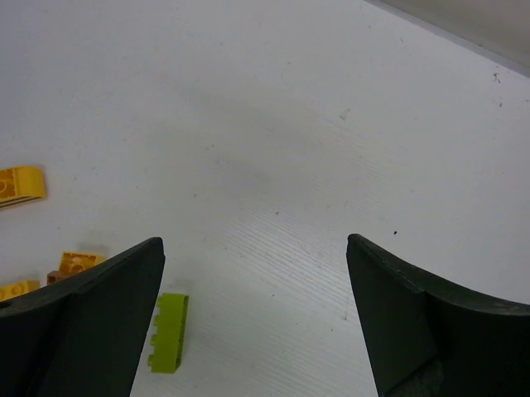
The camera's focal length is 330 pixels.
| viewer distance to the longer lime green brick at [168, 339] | 273 mm |
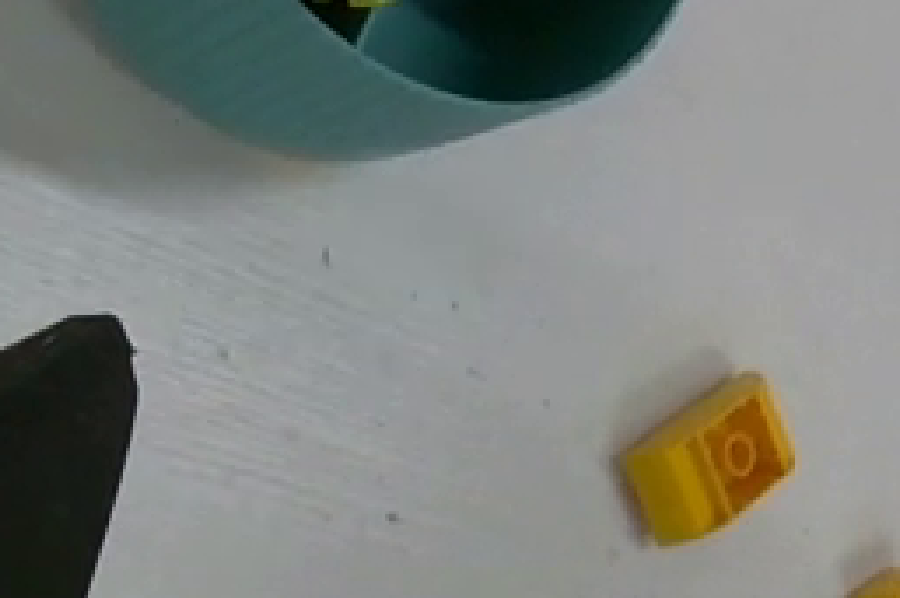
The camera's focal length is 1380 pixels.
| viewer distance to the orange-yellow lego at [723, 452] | 433 mm |
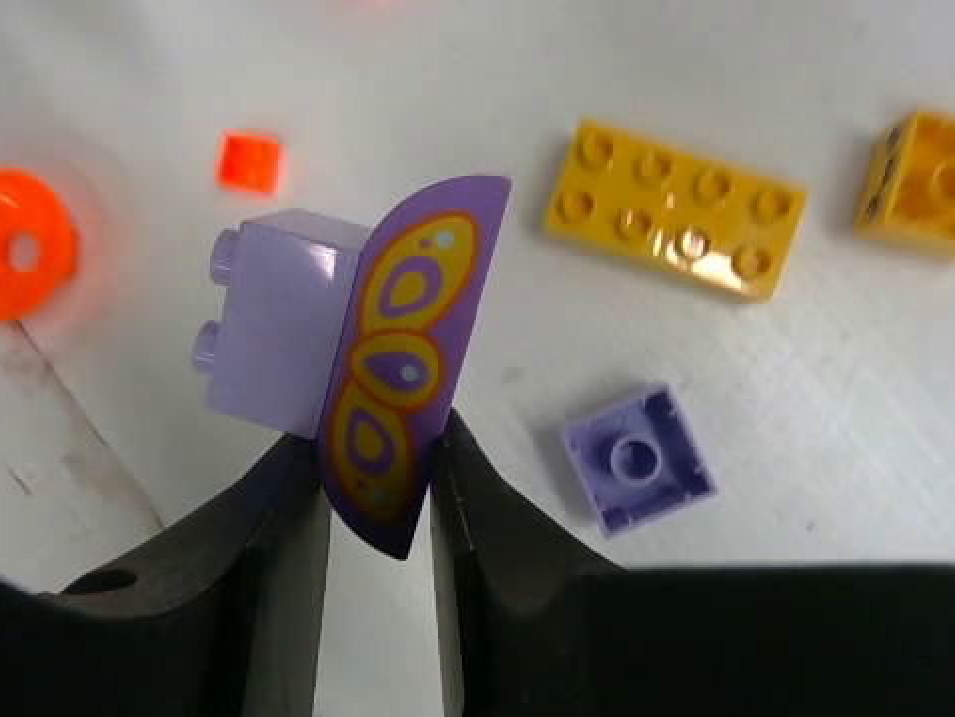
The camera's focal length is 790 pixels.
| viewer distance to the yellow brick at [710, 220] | 212 mm |
